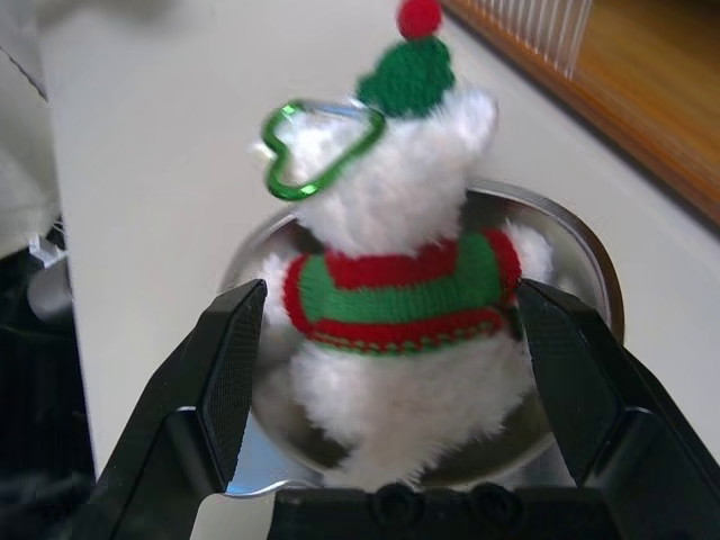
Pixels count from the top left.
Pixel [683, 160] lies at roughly 19 centimeters from the camera.
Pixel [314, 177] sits 13 centimeters from the camera.
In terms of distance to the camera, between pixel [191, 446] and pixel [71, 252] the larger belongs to pixel [71, 252].
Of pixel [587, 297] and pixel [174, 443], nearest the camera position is pixel [174, 443].
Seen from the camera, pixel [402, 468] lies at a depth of 13 centimeters.
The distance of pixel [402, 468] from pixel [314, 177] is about 9 centimeters.
